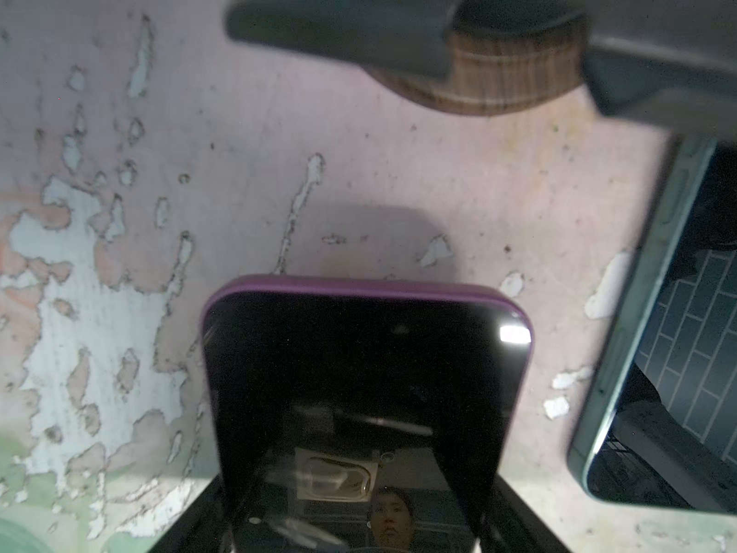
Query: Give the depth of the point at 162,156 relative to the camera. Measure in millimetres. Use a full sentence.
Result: The point at 162,156 is at a depth of 77 millimeters.
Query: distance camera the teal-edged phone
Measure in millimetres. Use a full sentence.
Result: Seen from the camera, the teal-edged phone lies at a depth of 87 millimeters.
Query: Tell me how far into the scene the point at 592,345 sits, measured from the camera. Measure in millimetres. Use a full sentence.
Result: In camera coordinates, the point at 592,345 has a depth of 93 millimeters.
